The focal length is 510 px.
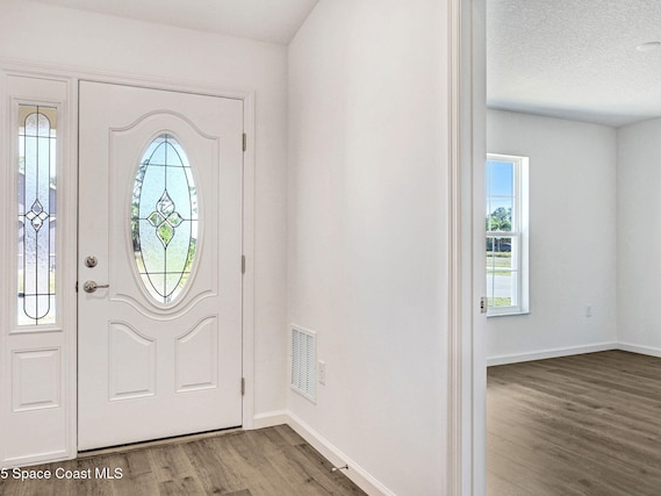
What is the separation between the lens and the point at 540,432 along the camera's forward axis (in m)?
3.24

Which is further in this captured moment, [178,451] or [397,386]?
[178,451]

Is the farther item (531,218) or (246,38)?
(531,218)

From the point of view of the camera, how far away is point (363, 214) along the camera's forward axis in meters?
2.46

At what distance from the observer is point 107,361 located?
9.69 ft

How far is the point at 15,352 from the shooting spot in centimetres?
278

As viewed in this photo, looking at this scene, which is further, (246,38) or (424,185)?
(246,38)

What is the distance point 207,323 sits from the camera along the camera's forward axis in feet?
10.5

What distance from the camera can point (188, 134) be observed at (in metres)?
3.16

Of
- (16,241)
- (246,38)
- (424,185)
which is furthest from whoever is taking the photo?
(246,38)

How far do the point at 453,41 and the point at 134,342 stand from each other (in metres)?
2.38

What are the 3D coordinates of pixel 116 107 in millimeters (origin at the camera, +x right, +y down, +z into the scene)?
(-1248, -821, 2999)

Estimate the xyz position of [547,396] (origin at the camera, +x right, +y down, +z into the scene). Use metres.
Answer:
(1.72, 1.18, 4.03)

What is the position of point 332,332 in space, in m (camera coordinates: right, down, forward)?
(0.01, 0.46, 2.76)

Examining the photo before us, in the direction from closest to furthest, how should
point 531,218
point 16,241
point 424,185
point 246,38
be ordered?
1. point 424,185
2. point 16,241
3. point 246,38
4. point 531,218

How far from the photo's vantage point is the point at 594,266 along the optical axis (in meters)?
5.73

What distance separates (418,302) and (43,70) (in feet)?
7.89

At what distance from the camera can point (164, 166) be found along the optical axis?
3123 mm

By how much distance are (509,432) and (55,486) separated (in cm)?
258

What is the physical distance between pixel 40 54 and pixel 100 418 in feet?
6.78

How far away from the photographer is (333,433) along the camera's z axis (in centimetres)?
273

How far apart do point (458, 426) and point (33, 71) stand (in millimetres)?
2804

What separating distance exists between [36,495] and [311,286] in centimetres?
169
